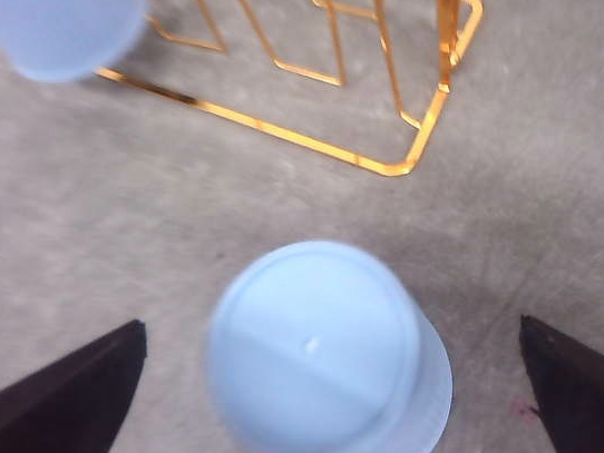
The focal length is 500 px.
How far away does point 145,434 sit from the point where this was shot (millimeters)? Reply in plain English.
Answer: 239mm or so.
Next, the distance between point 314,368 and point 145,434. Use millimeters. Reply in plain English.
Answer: It's about 145mm.
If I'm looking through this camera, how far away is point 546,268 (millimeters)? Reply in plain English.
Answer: I'd say 228mm.
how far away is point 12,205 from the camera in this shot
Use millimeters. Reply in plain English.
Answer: Around 305mm.
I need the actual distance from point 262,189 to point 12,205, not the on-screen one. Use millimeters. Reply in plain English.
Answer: Roughly 149mm in a straight line.
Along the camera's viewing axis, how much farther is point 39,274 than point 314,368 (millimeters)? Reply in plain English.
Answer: 154mm, approximately.
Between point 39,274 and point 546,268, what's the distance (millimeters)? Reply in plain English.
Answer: Somewhere around 260mm.
